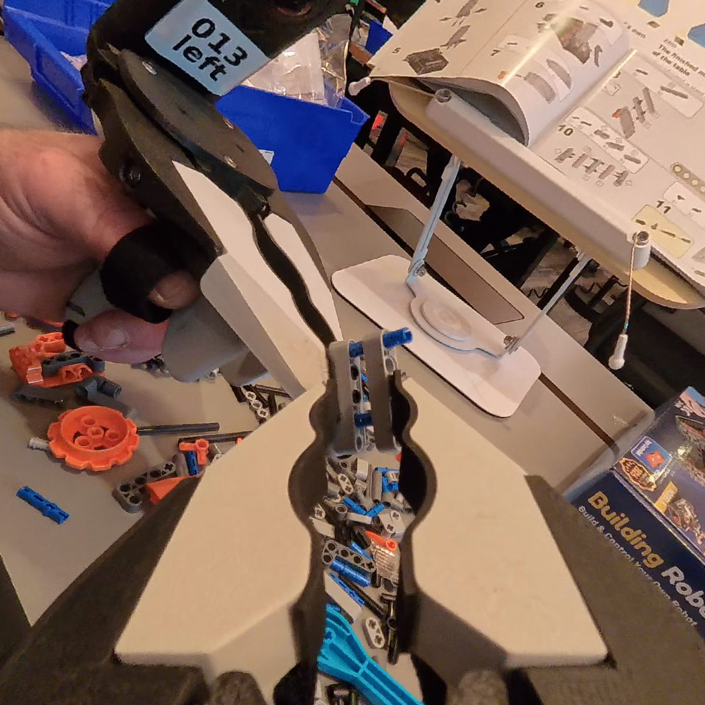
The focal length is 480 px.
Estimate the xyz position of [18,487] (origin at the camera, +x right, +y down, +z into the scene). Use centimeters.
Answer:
(-15.4, 6.5, 21.6)

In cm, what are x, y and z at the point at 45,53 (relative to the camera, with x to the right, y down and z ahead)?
(-26.7, -25.0, 47.4)

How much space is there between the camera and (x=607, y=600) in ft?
0.21

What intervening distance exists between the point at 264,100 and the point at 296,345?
1.357ft

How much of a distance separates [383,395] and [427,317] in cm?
36.3

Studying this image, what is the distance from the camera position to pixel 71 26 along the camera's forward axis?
545 mm

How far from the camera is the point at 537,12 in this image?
418 mm

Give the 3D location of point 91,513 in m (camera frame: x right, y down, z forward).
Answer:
(-0.124, 0.079, 0.219)

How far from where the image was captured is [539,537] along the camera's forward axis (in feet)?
0.25

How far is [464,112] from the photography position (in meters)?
0.41

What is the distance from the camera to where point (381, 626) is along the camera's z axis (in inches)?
9.02

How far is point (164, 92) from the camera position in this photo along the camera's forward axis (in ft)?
0.64

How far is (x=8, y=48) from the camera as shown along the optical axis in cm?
57.3

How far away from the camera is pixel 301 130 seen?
22.00 inches
